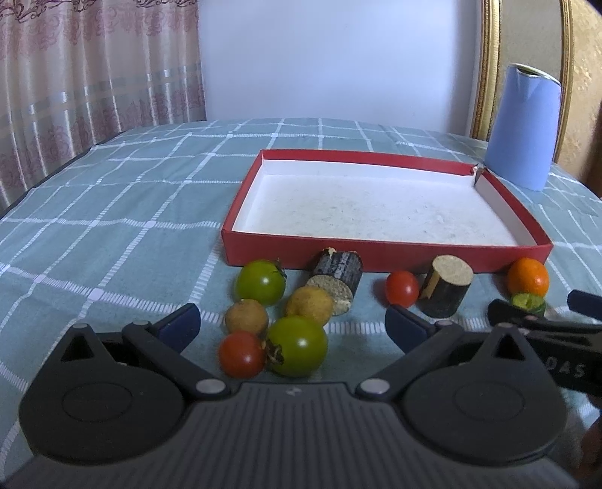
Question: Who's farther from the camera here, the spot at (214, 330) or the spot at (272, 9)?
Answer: The spot at (272, 9)

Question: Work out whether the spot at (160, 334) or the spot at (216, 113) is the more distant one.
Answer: The spot at (216, 113)

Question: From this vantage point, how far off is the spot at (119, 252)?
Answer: 0.233m

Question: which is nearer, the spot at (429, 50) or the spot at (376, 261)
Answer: The spot at (376, 261)

